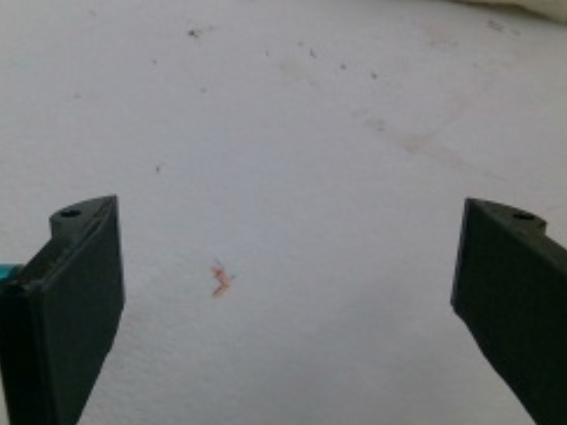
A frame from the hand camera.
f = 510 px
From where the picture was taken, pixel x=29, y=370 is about 3 inches away.
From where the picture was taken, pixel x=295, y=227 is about 7 inches away.
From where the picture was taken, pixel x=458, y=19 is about 10 inches away.
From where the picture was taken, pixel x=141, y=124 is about 8 inches away.
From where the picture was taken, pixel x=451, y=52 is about 9 inches away.
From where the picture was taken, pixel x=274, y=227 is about 7 inches away.
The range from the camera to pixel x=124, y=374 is 6 inches.
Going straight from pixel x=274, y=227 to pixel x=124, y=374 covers 3 inches.
